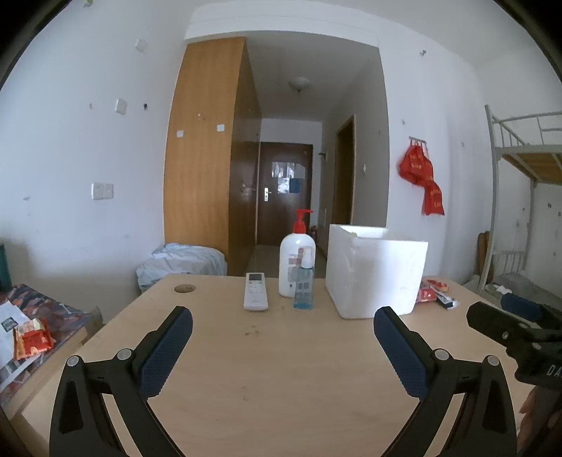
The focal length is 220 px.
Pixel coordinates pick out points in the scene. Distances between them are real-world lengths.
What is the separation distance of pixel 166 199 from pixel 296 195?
9.311 ft

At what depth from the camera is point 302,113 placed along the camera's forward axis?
3.383 m

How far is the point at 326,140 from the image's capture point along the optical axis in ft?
11.643

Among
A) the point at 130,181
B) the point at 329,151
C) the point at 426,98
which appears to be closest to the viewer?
the point at 130,181

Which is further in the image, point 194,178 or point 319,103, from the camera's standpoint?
point 319,103

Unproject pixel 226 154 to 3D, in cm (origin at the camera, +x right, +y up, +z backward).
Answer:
(-44.0, 70.8, -156.0)

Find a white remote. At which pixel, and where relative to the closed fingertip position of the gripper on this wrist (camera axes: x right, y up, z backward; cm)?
(256, 296), offset (-5.5, -7.5, -31.9)

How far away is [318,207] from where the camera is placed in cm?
412.1

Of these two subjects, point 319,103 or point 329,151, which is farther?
point 329,151

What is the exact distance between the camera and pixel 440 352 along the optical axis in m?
0.060

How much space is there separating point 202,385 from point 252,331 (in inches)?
5.75

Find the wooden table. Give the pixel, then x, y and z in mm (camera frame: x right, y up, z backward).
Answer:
(267,358), at (-22, -166, -285)

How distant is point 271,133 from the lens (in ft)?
12.536

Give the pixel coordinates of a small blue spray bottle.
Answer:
[304, 287]

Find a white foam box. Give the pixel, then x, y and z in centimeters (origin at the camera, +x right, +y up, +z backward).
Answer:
[376,272], at (17.1, -5.1, -36.8)

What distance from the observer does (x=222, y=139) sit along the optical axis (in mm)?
1531

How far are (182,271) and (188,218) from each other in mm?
584

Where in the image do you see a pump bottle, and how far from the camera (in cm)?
[296,259], 46.4 cm

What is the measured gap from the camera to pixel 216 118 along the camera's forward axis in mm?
1486

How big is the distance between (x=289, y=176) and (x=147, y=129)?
10.103ft

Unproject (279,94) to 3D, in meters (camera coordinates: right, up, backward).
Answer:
(-0.042, 2.238, -2.667)

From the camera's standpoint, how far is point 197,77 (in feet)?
4.528

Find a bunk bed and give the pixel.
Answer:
(528, 208)
